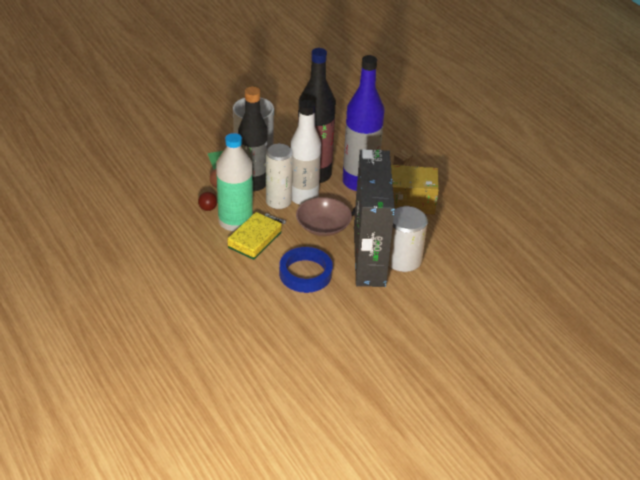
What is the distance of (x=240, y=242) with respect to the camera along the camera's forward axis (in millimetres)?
2024

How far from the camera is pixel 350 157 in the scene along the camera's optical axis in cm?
214.7

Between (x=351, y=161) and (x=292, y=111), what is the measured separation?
1.022ft

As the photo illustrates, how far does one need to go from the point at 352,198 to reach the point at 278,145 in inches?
8.09

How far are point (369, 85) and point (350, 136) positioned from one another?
0.401 ft

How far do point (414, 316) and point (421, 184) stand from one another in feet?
1.03

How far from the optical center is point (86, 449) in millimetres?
1682

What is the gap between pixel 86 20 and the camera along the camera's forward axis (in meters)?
2.67

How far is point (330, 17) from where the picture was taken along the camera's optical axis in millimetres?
2722

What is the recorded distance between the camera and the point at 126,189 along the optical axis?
2.17 metres

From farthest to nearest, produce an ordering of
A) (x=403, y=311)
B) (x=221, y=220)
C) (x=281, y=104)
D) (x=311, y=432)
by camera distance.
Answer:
(x=281, y=104)
(x=221, y=220)
(x=403, y=311)
(x=311, y=432)

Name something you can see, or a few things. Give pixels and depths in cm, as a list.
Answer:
- box (373,218): 186.7 cm

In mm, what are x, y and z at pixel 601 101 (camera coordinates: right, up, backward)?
(670, 330, -2477)

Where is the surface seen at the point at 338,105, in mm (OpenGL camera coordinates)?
(43, 313, -2426)

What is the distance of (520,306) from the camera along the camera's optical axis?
6.426 feet

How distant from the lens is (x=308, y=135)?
2.05 metres

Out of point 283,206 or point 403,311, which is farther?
point 283,206

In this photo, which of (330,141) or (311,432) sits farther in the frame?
(330,141)
